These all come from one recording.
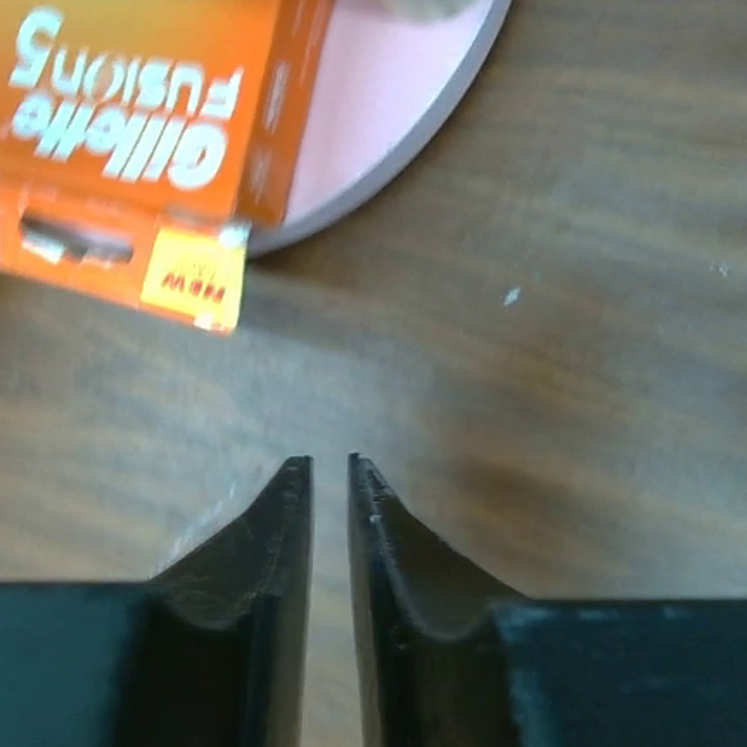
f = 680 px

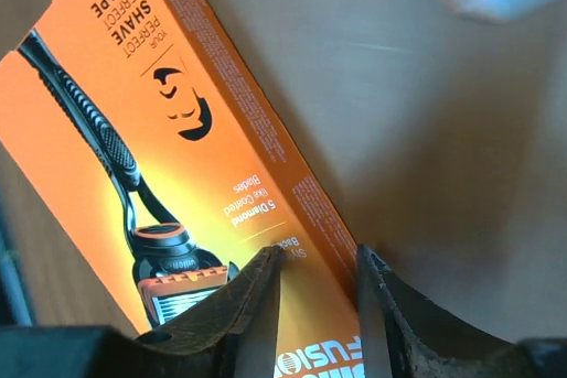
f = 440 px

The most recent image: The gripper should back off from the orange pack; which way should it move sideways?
right

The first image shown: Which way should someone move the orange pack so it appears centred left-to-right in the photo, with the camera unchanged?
right

